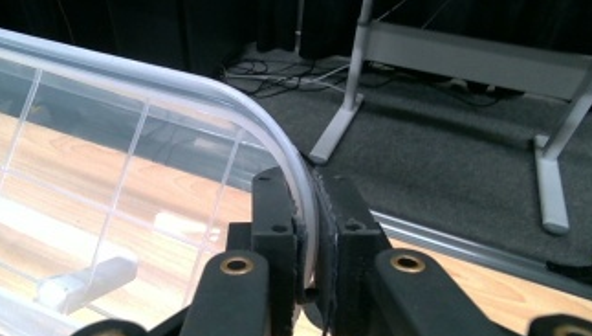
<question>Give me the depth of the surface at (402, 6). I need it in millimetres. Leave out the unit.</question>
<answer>1605</answer>
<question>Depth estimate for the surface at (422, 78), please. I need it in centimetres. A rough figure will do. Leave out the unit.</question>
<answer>190</answer>
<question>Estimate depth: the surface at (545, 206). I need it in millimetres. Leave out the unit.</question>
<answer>1317</answer>
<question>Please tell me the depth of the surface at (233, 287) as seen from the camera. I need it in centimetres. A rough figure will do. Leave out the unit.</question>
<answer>6</answer>
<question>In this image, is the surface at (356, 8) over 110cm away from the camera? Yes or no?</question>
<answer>Yes</answer>
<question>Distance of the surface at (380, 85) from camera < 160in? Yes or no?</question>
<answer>Yes</answer>
